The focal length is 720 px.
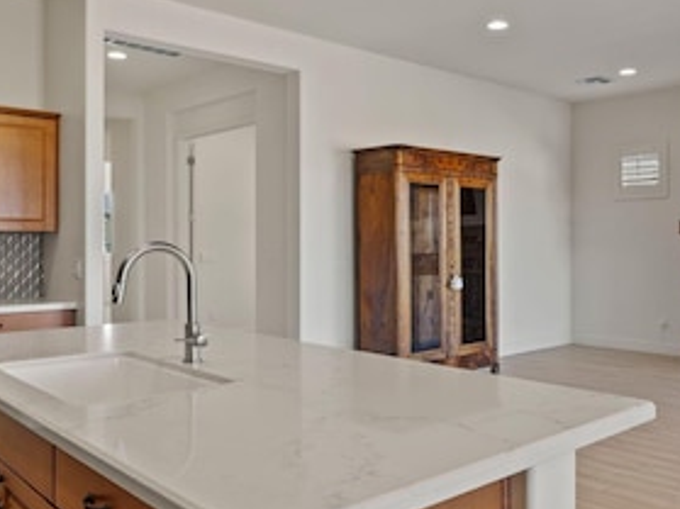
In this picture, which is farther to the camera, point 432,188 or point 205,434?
point 432,188

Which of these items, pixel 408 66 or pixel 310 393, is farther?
pixel 408 66

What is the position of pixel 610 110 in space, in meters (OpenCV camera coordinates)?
(2.95, -1.56, 7.63)

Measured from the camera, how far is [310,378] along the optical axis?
182 centimetres

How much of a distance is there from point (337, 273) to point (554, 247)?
9.99ft

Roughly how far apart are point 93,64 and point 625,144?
5.47 metres

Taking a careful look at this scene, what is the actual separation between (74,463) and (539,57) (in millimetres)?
5591

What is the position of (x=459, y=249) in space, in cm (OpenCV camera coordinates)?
(102, -4, 603)

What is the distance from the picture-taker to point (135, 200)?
7916mm

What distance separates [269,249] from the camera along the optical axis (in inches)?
238

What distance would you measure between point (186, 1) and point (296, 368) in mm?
3627

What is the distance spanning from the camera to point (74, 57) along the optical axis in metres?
4.41

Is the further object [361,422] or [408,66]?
[408,66]

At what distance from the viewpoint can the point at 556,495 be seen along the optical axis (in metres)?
1.34

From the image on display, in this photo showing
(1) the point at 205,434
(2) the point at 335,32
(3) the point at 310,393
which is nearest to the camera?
(1) the point at 205,434

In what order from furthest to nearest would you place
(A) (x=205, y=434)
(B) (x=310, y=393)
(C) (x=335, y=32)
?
(C) (x=335, y=32) → (B) (x=310, y=393) → (A) (x=205, y=434)

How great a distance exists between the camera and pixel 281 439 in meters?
1.26

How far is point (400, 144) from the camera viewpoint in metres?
6.06

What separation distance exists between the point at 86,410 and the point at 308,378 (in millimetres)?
546

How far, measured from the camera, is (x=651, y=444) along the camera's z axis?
4013mm

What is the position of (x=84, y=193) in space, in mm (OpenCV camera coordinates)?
(-1482, -357, 4385)

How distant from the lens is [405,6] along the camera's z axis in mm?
4846

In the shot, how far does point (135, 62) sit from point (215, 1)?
1976mm
